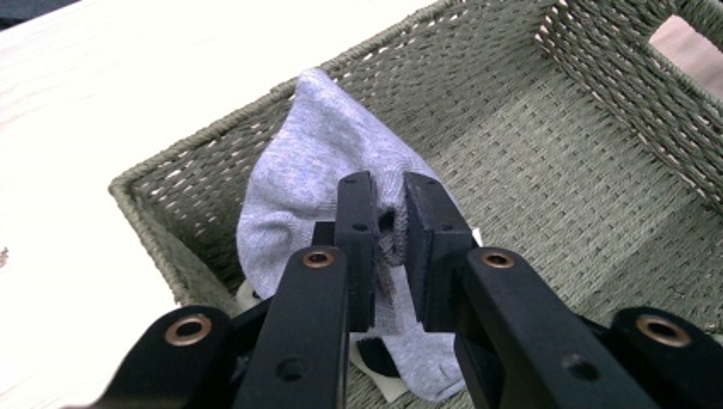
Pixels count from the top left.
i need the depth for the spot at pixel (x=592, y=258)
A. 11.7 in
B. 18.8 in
A
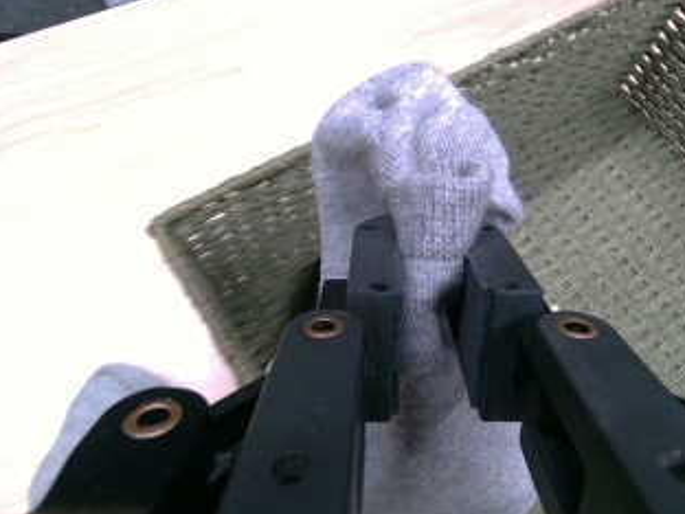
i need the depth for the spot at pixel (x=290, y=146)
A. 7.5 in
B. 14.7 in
B
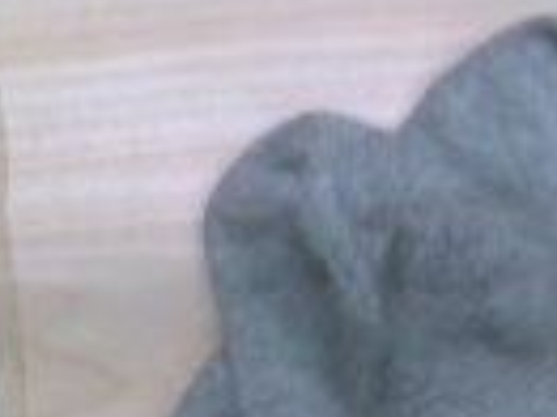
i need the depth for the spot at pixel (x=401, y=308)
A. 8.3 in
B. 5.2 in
A
